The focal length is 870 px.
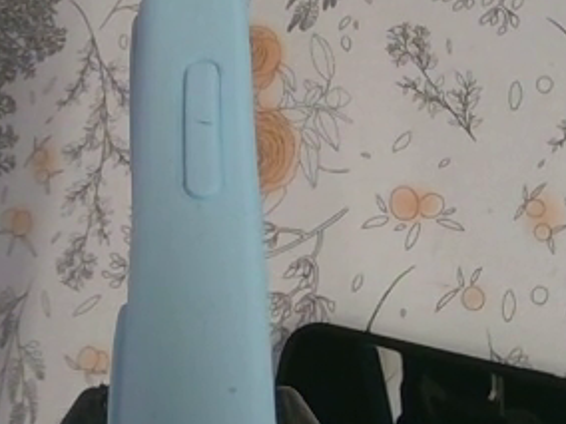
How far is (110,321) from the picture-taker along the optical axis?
1.161ft

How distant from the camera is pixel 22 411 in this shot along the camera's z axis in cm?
35.5

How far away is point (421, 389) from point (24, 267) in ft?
0.553

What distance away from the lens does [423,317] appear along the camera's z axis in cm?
33.3

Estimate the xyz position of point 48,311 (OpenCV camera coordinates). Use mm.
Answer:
(-99, 42, 359)

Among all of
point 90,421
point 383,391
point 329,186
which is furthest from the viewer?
point 329,186

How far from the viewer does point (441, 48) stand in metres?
0.347

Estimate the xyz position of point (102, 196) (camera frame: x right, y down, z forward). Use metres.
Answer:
(-0.077, -0.007, 0.363)

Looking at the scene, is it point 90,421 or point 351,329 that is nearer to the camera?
point 90,421

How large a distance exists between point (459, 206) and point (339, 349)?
0.230ft

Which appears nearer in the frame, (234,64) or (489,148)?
(234,64)

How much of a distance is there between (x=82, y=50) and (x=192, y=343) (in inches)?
12.77

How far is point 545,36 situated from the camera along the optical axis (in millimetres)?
340

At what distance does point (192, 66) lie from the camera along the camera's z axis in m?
0.091

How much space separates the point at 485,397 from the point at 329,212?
3.40 inches

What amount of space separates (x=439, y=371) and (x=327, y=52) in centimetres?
13.1

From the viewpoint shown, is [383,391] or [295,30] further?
[295,30]

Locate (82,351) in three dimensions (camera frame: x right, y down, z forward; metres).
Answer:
(-0.083, 0.057, 0.354)

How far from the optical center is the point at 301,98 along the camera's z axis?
35.4cm

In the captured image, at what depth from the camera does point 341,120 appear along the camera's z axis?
349mm

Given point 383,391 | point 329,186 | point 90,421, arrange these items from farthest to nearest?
1. point 329,186
2. point 383,391
3. point 90,421

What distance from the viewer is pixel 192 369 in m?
0.072

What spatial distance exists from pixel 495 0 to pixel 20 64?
0.206 meters
